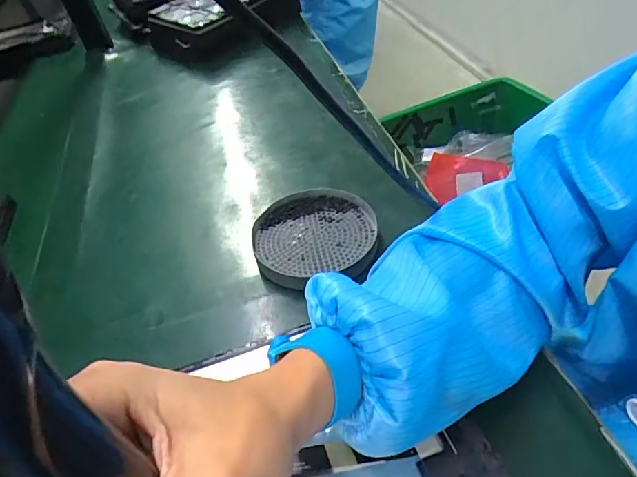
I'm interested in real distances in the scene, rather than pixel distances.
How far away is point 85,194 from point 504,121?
28.92 inches

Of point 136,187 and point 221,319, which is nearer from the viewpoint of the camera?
point 221,319

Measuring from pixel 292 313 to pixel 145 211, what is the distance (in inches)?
8.30

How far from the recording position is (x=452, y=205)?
1.023 ft

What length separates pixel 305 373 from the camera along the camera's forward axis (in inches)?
7.85

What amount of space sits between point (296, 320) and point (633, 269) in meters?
0.226

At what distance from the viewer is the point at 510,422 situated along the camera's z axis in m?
0.270

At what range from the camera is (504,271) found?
0.276m

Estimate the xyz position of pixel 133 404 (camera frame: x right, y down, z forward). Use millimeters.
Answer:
(-60, 54, 148)

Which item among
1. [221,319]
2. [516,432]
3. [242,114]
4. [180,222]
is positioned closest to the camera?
[516,432]

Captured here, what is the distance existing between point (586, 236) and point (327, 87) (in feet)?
1.299

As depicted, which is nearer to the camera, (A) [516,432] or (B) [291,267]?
(A) [516,432]

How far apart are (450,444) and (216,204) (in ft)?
1.048

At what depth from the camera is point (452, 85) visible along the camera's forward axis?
1.764 metres

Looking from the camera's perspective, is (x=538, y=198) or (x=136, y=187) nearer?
(x=538, y=198)

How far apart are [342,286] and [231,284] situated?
202 millimetres

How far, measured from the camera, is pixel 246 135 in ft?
1.775

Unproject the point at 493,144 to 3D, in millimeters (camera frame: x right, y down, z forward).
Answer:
(285, -154, 741)

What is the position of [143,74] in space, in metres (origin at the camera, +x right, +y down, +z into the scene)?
(-0.249, -0.233, 0.645)

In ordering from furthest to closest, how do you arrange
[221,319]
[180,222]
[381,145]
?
[381,145], [180,222], [221,319]

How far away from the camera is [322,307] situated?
0.228 meters

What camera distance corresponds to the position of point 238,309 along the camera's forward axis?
38.0cm

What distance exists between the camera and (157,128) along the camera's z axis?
22.27 inches
